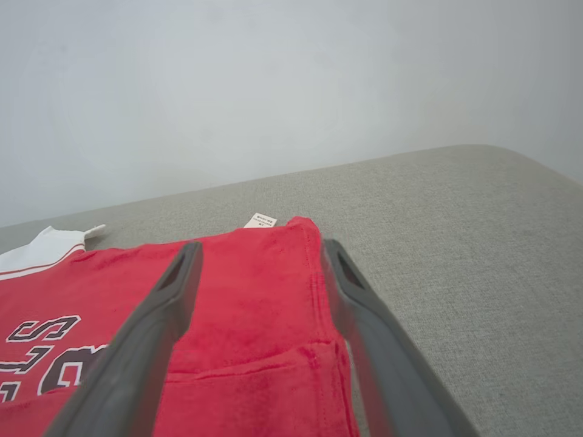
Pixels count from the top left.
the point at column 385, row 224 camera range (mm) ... 301
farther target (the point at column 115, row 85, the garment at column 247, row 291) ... point at column 115, row 85
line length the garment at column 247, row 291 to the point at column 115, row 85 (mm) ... 497
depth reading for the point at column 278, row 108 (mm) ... 562
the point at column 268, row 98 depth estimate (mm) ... 553
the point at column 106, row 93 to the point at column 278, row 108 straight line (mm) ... 316
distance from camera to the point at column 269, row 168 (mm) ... 614
